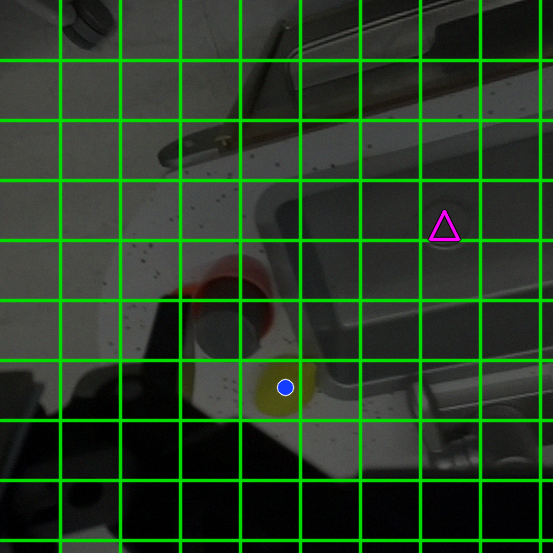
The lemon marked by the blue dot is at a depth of 502 mm.
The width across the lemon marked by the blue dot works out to 46 mm.
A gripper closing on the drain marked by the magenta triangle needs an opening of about 41 mm.
